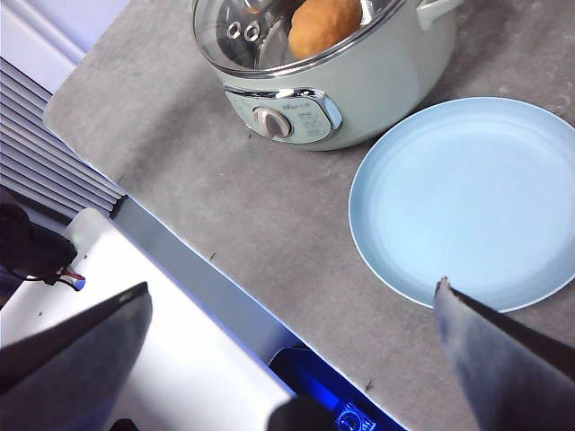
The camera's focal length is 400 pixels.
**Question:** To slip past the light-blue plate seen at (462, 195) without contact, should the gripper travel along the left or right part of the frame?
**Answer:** left

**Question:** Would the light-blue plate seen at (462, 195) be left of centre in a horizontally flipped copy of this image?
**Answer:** yes

